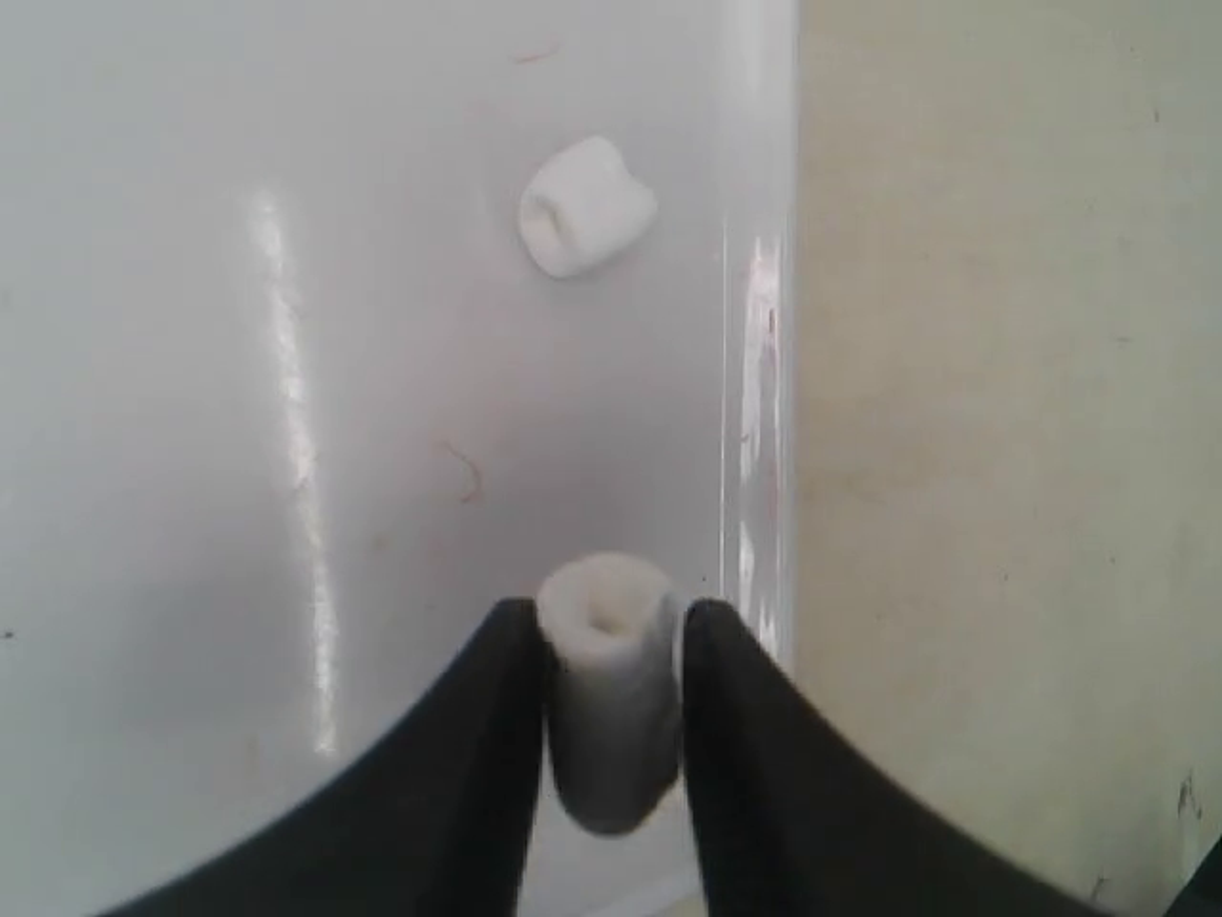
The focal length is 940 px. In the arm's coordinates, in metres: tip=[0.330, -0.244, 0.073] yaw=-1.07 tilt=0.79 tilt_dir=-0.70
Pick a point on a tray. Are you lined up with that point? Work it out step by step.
Tray: at (193, 480)
Spot straight below the gripper: (621, 666)
Gap right in the image ≈ -0.024 m
Gap up in the image ≈ 0.017 m
Image right, in the arm's axes = (cos(yaw), sin(yaw)) = (cos(-1.07), sin(-1.07)) = (0.480, -0.877)
Image up, in the arm's axes = (-sin(yaw), cos(yaw)) = (0.877, 0.480)
Move = gap right · image right + gap up · image up = -0.024 · (0.480, -0.877) + 0.017 · (0.877, 0.480) = (0.003, 0.029) m
Target = tip + move = (0.330, -0.244) + (0.003, 0.029) = (0.333, -0.215) m
Length of the move = √(0.003² + 0.029²) = 0.029 m
Lined up (within 0.02 m)? 0.029 ≥ 0.02, so no
